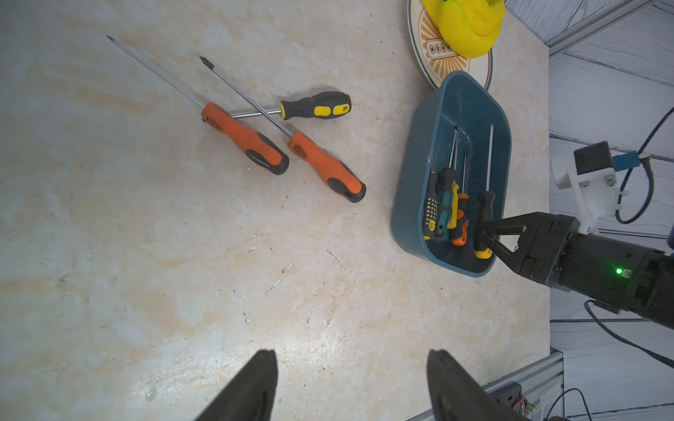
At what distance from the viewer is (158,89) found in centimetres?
20.5

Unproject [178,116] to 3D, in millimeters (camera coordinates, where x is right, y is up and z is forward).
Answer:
(-148, 88, 212)

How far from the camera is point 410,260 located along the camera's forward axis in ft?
1.123

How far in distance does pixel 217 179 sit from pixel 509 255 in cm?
31.1

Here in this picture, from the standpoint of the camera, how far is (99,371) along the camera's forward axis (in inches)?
7.18

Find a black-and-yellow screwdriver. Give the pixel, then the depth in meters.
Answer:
(316,106), 0.255 meters

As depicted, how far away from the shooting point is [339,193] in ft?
0.904

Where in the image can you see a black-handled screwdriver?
[485,208]

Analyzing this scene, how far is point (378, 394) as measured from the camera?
309 mm

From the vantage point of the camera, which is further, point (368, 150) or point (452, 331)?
point (452, 331)

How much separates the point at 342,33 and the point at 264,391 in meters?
0.352

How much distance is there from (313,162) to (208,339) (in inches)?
7.47

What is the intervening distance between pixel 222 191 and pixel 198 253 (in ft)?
0.190

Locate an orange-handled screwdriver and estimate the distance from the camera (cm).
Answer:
[244, 140], 22.0 cm

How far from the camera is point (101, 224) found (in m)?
0.185

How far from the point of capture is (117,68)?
19.2cm

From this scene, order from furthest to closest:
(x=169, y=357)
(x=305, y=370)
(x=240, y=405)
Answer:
(x=305, y=370)
(x=169, y=357)
(x=240, y=405)

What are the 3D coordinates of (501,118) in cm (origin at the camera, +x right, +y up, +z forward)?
(23.7, 14.5, 35.6)

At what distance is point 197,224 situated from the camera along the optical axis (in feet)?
0.711

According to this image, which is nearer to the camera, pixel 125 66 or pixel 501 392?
pixel 125 66
